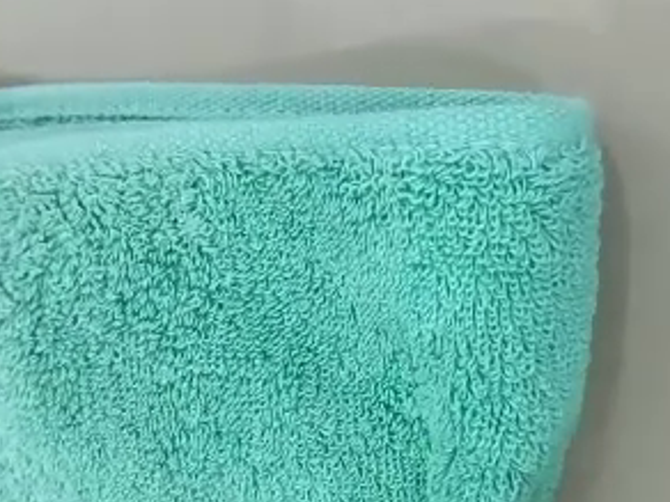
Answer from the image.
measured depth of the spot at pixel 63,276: 15.4 cm
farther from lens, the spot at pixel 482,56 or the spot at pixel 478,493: the spot at pixel 482,56
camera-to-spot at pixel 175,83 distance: 16.7 cm
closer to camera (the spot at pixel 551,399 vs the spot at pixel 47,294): the spot at pixel 551,399
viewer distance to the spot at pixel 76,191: 15.0 cm
